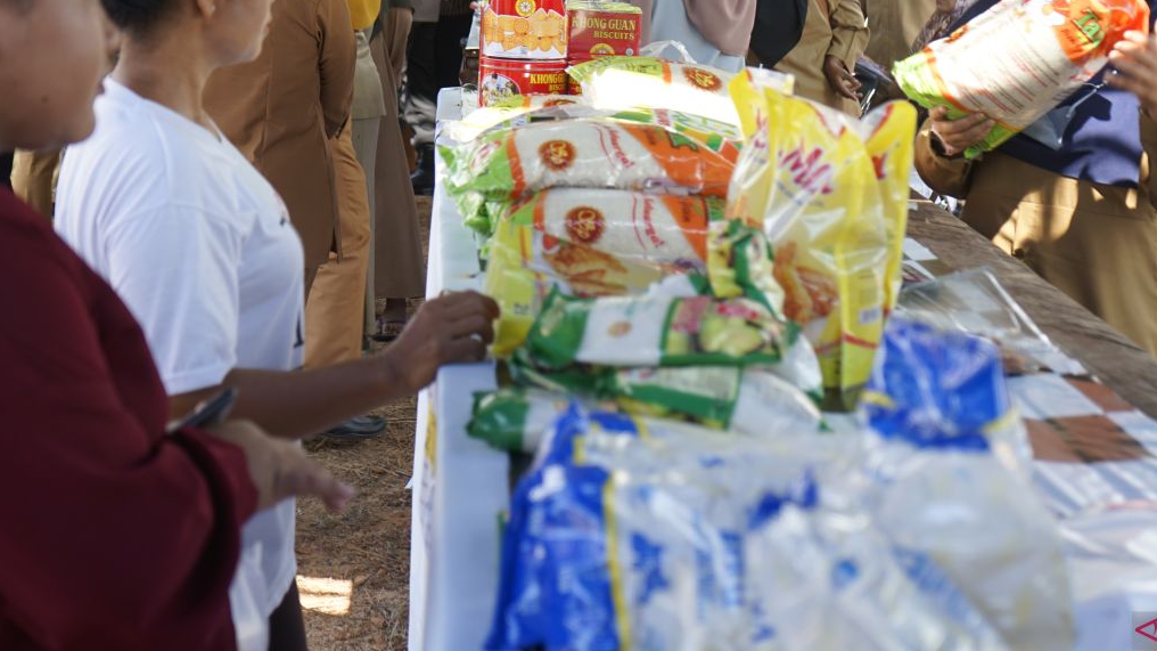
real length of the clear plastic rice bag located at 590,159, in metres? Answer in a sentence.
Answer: Judging from the image, the clear plastic rice bag located at 590,159 is about 0.35 meters long.
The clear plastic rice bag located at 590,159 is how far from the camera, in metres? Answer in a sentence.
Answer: The camera is separated from the clear plastic rice bag located at 590,159 by 2.39 meters.
